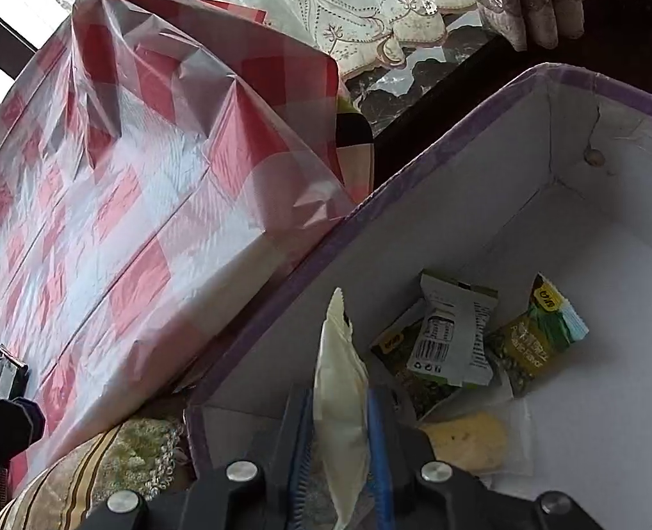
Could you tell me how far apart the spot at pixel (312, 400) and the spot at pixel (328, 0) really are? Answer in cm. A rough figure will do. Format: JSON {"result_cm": 95}
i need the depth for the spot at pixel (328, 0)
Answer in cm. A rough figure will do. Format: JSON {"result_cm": 79}
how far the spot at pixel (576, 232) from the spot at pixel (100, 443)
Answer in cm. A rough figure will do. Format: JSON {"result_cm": 34}
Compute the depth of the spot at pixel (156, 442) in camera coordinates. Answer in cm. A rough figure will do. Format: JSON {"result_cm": 18}
